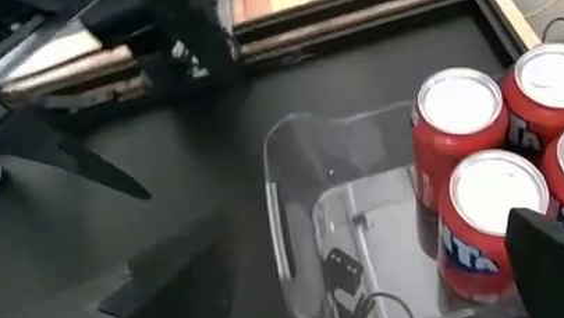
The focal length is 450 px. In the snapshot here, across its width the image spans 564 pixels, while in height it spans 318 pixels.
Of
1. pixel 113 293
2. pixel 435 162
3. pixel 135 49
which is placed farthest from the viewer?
pixel 135 49

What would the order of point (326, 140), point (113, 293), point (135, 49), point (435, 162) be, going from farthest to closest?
point (135, 49)
point (326, 140)
point (435, 162)
point (113, 293)

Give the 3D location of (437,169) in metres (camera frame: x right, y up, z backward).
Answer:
(0.112, -0.008, -0.316)

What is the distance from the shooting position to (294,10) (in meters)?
0.572

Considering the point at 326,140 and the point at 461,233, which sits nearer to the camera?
the point at 461,233

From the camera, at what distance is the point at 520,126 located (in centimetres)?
29.7

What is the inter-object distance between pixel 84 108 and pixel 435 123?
434mm

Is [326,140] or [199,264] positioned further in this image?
[326,140]

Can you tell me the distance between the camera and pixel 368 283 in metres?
0.376

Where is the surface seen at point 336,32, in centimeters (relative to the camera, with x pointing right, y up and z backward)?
(6.4, 14.8, -52.4)

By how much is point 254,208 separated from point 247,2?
317mm

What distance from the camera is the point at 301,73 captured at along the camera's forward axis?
53.3 centimetres

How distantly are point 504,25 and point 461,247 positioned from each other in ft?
1.025

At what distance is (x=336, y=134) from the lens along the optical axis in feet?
1.241

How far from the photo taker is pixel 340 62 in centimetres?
52.6

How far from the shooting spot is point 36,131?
194 mm

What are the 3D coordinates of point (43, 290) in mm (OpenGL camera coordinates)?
(-228, -127, -462)

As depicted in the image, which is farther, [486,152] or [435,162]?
[435,162]

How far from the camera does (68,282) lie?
1.508ft

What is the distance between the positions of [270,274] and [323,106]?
19.1 centimetres

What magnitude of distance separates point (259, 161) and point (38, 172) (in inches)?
10.62

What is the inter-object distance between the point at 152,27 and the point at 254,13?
16.7 cm

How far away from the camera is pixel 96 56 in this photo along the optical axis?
2.014ft
